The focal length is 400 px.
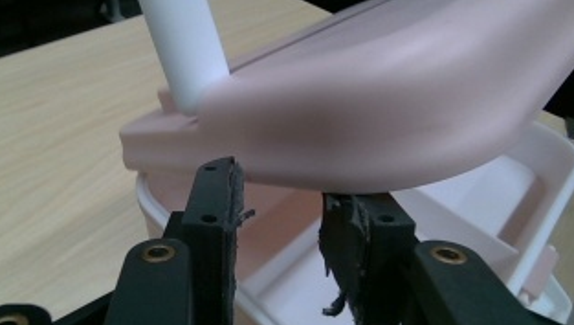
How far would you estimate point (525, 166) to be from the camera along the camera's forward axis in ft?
0.887

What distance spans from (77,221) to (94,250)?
3.3 centimetres

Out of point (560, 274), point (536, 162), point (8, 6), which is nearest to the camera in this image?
point (536, 162)

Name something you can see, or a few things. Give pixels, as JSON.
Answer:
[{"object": "box wall", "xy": [272, 318]}]

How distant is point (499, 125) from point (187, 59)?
0.085 m

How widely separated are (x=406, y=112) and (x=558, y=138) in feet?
0.724

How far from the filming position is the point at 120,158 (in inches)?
14.11

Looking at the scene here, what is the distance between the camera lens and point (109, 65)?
0.466 m

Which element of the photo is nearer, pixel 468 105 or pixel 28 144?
pixel 468 105

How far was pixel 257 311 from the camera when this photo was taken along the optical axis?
149 mm

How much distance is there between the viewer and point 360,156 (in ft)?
0.278

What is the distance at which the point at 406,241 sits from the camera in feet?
0.254

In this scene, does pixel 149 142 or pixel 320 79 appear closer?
pixel 320 79

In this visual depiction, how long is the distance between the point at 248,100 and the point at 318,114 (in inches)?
0.80

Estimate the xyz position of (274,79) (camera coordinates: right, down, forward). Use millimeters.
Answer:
(-3, -19, 92)

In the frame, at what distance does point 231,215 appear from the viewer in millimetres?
81

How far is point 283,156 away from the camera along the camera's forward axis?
95mm

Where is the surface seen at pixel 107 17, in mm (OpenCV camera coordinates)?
(-789, -636, 1684)
